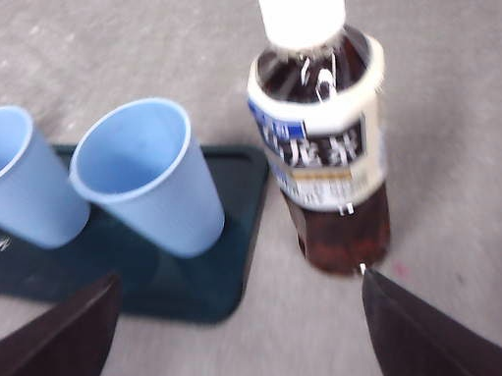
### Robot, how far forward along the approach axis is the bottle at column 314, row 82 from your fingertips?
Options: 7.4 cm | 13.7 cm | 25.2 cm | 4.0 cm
7.4 cm

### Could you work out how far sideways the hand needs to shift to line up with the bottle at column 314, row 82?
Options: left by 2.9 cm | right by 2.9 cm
right by 2.9 cm

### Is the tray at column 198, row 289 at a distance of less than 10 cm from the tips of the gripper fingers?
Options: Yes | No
No

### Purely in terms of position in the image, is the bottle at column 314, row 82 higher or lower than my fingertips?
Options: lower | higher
higher

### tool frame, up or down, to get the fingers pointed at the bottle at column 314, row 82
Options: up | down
up

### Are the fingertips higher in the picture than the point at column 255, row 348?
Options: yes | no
yes

